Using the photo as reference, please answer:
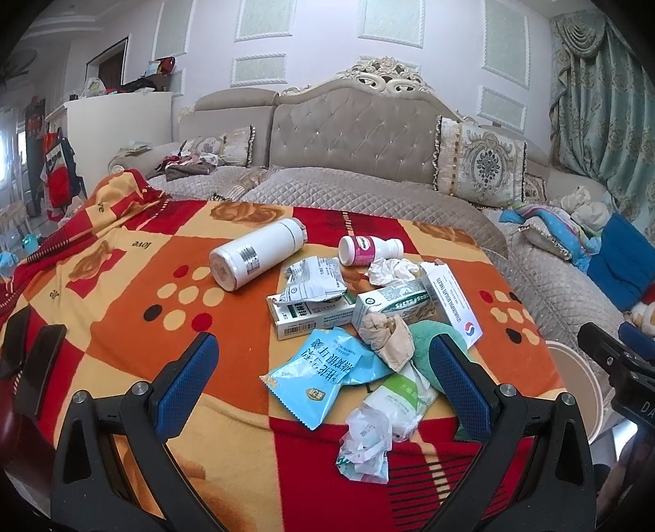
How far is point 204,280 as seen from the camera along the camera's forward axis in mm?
353

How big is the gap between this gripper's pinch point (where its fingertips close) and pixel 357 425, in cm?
10.4

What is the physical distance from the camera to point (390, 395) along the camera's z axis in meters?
0.20

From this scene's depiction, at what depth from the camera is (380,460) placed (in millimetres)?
143

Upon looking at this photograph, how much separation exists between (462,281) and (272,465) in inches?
16.02

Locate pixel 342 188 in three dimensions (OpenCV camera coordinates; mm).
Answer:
(85, -376, 1165)

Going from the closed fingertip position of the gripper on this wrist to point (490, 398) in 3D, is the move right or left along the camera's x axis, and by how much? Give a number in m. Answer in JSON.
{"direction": "right", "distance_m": 0.054}

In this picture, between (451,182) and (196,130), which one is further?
(196,130)

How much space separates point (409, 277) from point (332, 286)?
5.89 inches

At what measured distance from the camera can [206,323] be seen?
0.937ft

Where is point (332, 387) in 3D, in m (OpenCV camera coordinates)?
(0.008, 0.108, 0.209)

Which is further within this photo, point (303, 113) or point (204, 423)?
point (303, 113)

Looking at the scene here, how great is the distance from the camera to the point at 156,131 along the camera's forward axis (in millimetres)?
1501

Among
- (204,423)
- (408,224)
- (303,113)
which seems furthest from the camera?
(303,113)

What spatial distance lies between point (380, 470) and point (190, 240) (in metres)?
0.49

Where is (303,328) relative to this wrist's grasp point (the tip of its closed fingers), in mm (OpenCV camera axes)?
(-23, 35, 151)

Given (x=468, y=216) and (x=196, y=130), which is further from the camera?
(x=196, y=130)

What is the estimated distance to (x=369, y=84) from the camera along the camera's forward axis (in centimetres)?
140.0

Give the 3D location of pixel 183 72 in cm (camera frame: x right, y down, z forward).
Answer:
(-124.2, -172.2, 145.2)

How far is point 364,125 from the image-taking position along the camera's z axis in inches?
54.84

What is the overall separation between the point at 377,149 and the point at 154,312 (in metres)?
1.52

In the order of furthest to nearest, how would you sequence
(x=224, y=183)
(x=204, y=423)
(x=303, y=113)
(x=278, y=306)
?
(x=303, y=113), (x=224, y=183), (x=278, y=306), (x=204, y=423)

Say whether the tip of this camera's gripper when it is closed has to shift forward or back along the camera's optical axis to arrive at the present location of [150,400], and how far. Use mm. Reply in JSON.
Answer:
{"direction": "back", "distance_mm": 73}

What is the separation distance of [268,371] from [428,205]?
3.670 feet

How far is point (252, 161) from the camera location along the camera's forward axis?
1.65m

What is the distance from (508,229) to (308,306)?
1.37 meters

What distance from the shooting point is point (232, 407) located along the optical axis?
0.19m
